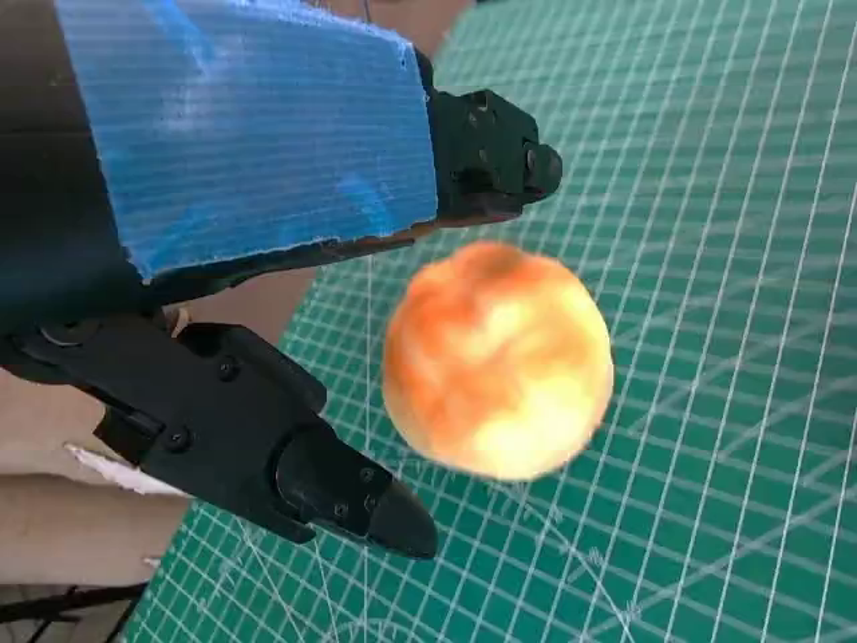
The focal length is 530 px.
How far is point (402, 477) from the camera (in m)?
0.191
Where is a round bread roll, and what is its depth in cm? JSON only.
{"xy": [498, 362], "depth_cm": 14.1}
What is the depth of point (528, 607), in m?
0.151
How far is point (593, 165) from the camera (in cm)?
21.7
